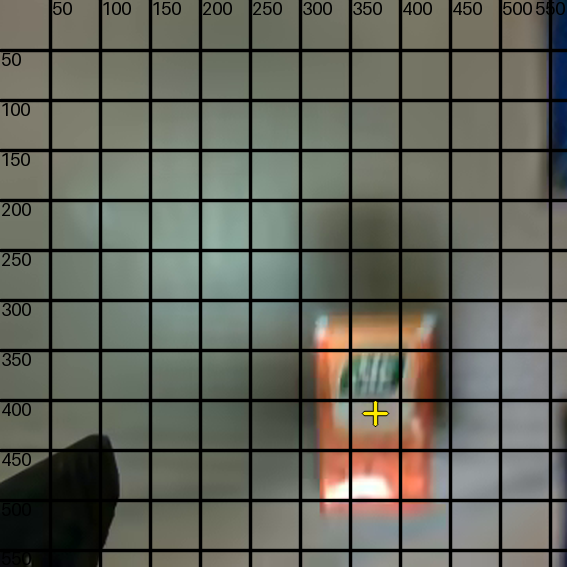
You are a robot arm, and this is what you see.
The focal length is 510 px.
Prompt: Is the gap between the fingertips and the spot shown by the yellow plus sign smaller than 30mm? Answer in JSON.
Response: {"estimate": false}

